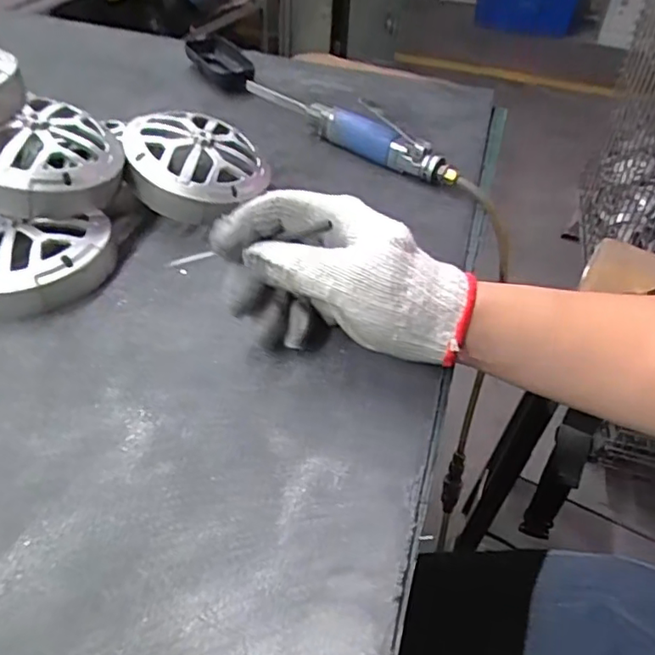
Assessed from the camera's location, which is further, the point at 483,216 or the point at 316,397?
the point at 483,216

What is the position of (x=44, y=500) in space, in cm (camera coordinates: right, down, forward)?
(-14.6, 8.9, 29.9)

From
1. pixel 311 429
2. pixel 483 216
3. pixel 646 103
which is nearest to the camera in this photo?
pixel 311 429

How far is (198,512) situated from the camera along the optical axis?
29.9 cm

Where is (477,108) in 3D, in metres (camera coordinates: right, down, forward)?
(0.173, -0.254, 0.669)

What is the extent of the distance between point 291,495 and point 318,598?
5.5 centimetres

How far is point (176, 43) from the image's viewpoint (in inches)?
26.58

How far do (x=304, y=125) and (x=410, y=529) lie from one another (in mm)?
441

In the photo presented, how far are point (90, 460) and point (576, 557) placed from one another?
1.355 ft

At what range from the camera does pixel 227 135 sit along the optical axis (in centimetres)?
48.7

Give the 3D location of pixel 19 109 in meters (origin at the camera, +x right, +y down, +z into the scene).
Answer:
(-0.219, -0.155, 0.413)

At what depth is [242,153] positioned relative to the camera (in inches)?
18.85

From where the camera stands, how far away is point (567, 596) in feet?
1.466

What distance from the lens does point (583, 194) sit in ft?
5.540

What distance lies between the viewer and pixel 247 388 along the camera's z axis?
14.15 inches

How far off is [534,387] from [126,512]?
0.247m

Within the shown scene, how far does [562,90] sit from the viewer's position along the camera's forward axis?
2.504m

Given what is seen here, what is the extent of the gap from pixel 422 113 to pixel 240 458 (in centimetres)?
48.0

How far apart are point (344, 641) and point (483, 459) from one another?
34.61 inches

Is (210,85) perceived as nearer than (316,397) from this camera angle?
No

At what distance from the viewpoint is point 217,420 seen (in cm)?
34.2

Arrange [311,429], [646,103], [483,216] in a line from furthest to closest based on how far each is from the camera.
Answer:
[646,103], [483,216], [311,429]

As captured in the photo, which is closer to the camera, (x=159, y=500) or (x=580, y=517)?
(x=159, y=500)
